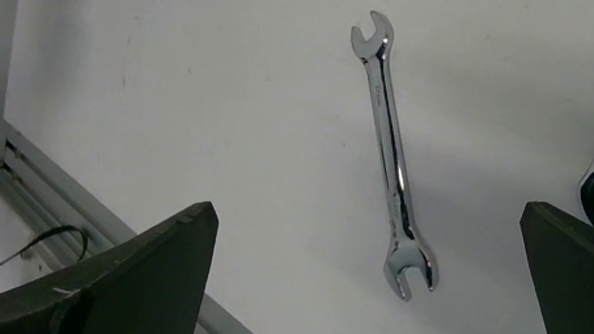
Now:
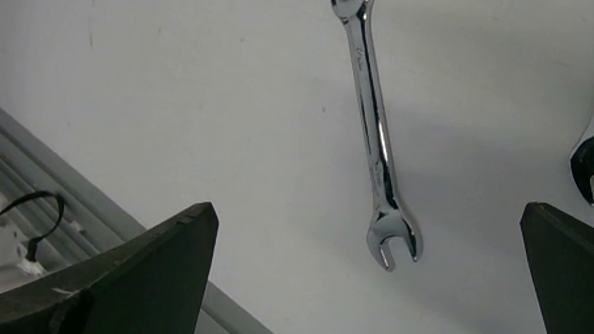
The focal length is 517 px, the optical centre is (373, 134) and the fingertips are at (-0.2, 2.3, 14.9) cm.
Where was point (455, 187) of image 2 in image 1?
[470, 218]
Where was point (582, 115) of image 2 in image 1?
[590, 148]
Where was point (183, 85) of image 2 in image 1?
[210, 122]
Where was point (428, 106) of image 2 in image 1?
[443, 141]
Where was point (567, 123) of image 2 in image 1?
[575, 156]
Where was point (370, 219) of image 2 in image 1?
[387, 250]
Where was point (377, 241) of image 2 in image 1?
[394, 271]
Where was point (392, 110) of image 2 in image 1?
[409, 144]
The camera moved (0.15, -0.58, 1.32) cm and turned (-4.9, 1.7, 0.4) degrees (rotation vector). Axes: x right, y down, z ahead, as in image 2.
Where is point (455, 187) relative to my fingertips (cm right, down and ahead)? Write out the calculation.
Same point in image 1: (470, 218)
Lens distortion: small
With the camera's turn undone = (470, 218) rotated by (4.9, -1.7, -0.4) degrees = (454, 172)
Shift in y = 172 - 187 = -15 px
Pixels from centre = 172 - 134 = 38 px
Depth = (focal length * move down - pixels from centre * move ahead) / shift = (517 * (-0.58) - 38 * 1.32) / (-15) = (-299.86 - 50.16) / (-15) = -350.02 / (-15) = 23.3 cm
Right of the camera = (x - centre x) * depth / focal length = (455 - 373) * 23.3 / 517 = 3.7 cm
Down from the camera = (y - centre y) * depth / focal length = (187 - 134) * 23.3 / 517 = 2.4 cm
Offset = (right, down, depth) - fingertips = (3.7, 2.4, 23.3) - (-0.2, 2.3, 14.9) = (3.9, 0.1, 8.4) cm
Between the fingers? no
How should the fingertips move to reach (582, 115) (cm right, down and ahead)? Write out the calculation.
Same point in image 1: (590, 148)
Lens distortion: small
With the camera's turn undone = (590, 148) rotated by (4.9, -1.7, -0.4) degrees = (572, 102)
Shift in y = 102 - 115 = -13 px
Pixels from centre = 102 - 134 = -32 px
Depth = (focal length * move down - pixels from centre * move ahead) / shift = (517 * (-0.58) - (-32) * 1.32) / (-13) = (-299.86 - (-42.24)) / (-13) = -257.62 / (-13) = 19.8 cm
Right of the camera = (x - centre x) * depth / focal length = (582 - 373) * 19.8 / 517 = 8.0 cm
Down from the camera = (y - centre y) * depth / focal length = (115 - 134) * 19.8 / 517 = -0.7 cm
Offset = (right, down, depth) - fingertips = (8.0, -0.7, 19.8) - (-0.2, 2.3, 14.9) = (8.2, -3.0, 4.9) cm
Between the fingers? no
